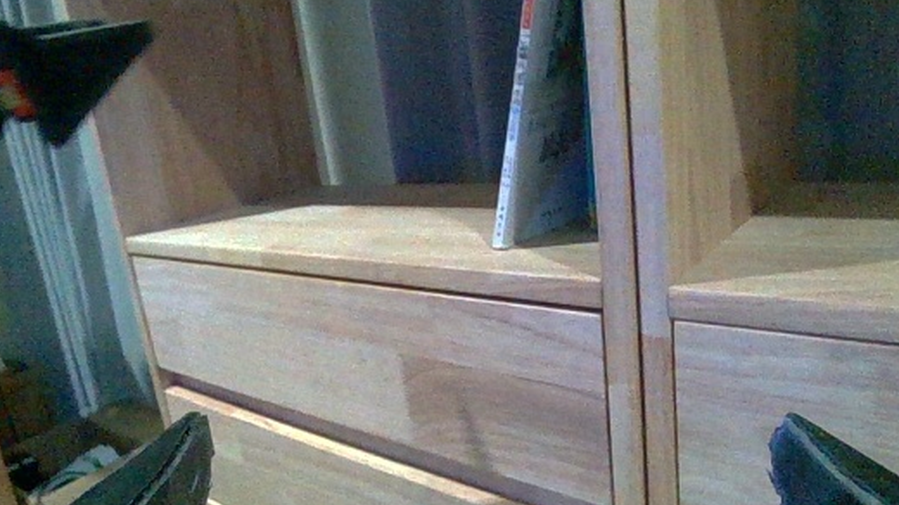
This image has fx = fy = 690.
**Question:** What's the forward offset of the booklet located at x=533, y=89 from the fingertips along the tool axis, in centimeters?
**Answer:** About 37.1 cm, forward only.

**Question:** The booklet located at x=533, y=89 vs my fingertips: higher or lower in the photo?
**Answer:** The booklet located at x=533, y=89 is higher in the photo.

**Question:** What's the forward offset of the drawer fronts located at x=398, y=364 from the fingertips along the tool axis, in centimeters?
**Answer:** About 35.8 cm, forward only.

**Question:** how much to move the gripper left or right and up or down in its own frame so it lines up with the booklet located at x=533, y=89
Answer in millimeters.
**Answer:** It's 57 mm right and 43 mm down.

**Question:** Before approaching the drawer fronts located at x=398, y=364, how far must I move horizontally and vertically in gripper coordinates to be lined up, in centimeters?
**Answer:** Go 3.4 cm left and 25.2 cm down.

